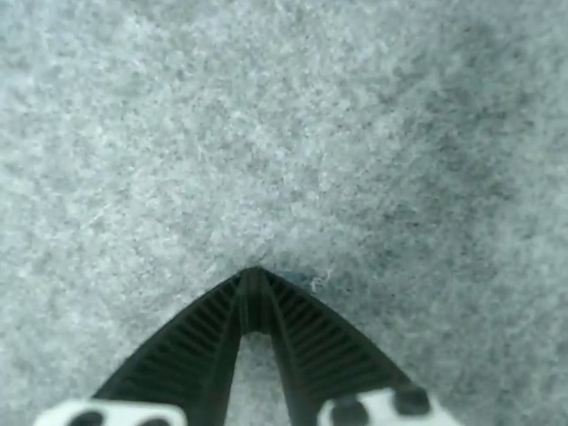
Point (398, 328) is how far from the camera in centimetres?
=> approximately 14.6 centimetres
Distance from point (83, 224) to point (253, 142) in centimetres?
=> approximately 6.3 centimetres
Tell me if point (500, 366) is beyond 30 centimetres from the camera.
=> no
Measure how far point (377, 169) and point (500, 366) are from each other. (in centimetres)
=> approximately 9.0 centimetres
